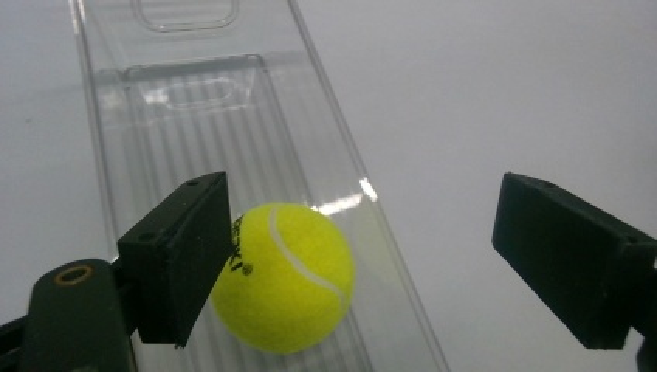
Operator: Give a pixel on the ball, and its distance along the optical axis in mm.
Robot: (282, 279), 141 millimeters
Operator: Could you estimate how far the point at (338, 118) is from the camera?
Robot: roughly 247 millimeters
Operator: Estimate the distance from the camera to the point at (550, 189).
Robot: roughly 87 millimeters
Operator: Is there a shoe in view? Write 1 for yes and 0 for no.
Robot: 0
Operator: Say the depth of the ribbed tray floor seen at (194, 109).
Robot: roughly 224 millimeters
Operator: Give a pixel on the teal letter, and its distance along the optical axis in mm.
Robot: not in frame
